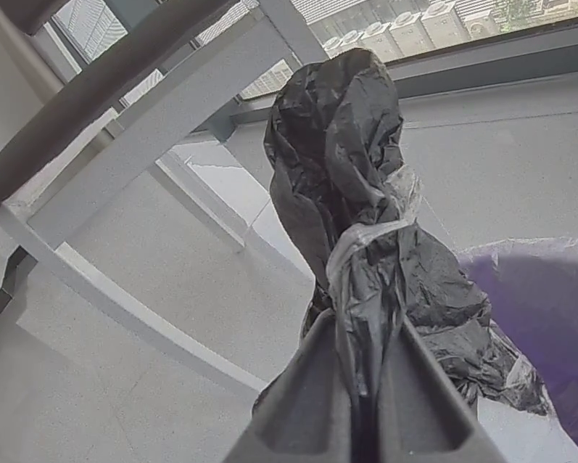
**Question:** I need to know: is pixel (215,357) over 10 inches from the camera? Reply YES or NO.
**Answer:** YES

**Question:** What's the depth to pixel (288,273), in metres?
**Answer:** 0.698 metres

